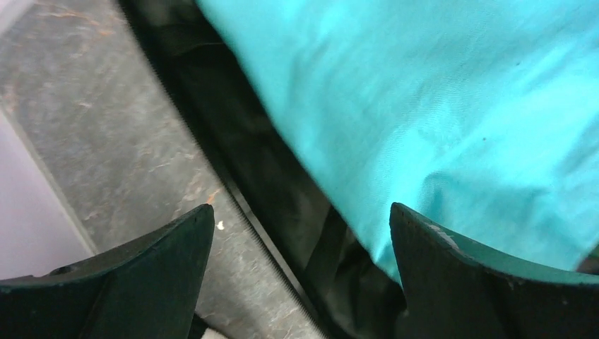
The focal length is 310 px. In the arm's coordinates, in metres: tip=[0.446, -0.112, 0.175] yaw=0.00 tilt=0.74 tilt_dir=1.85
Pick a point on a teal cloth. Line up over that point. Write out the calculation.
Teal cloth: pixel (438, 99)
Going straight down, the gripper lands at: (322, 183)
Offset right in the image ≈ 0.067 m
Offset up in the image ≈ 0.054 m
Image right, in the arm's axes = (cos(yaw), sin(yaw)) = (cos(0.00), sin(0.00)) = (1.000, 0.000)
Image up, in the arm's axes = (-sin(yaw), cos(yaw)) = (0.000, 1.000)
Move = offset right * image right + offset up * image up = 0.067 * (1.000, 0.000) + 0.054 * (0.000, 1.000) = (0.067, 0.054) m
Target = tip + move = (0.446, -0.112) + (0.067, 0.054) = (0.513, -0.058) m
Distance to move = sqrt(0.067^2 + 0.054^2) = 0.086 m
Already lined up (within 0.02 m)? 0.086 >= 0.02, so no
